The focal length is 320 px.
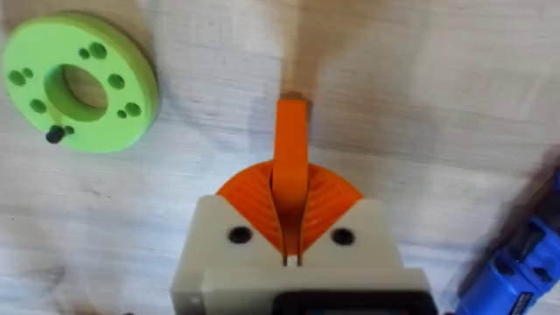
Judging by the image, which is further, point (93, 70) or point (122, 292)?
point (122, 292)

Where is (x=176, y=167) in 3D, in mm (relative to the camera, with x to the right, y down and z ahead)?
(-85, 12, 253)

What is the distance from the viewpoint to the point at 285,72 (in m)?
0.213

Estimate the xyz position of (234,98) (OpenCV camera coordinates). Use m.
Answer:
(-0.035, -0.038, 0.223)

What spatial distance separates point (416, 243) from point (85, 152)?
294 mm

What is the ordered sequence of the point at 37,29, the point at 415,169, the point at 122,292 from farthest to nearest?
the point at 122,292, the point at 415,169, the point at 37,29

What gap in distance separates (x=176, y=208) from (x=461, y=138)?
0.237 m

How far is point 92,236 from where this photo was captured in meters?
0.294

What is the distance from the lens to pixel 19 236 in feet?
0.966

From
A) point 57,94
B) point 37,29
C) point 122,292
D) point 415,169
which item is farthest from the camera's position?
point 122,292

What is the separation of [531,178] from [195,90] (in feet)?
0.894

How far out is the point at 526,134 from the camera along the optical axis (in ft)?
0.781

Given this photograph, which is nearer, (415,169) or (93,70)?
(93,70)

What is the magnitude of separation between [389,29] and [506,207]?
0.193 metres

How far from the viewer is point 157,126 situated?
23.4 cm

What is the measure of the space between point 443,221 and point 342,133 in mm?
133

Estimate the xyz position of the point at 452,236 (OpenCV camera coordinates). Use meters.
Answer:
(0.155, 0.077, 0.294)

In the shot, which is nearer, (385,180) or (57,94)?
(57,94)

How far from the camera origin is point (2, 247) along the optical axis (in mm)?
301

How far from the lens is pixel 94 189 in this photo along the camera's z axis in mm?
265

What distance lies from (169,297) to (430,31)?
34.4cm

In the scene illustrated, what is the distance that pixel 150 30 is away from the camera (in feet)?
0.652

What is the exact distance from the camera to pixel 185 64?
0.210 m
